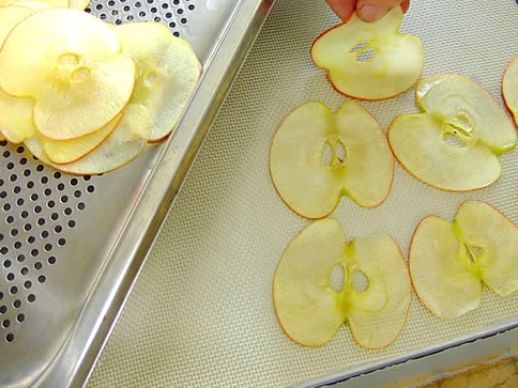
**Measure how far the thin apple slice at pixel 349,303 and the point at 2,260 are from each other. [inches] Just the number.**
6.9

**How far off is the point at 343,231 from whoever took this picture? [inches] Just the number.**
19.0

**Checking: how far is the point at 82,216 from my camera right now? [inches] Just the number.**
17.6

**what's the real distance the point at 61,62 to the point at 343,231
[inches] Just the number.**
6.8

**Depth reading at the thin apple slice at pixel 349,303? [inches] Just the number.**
18.4

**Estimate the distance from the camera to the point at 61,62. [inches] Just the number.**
18.1

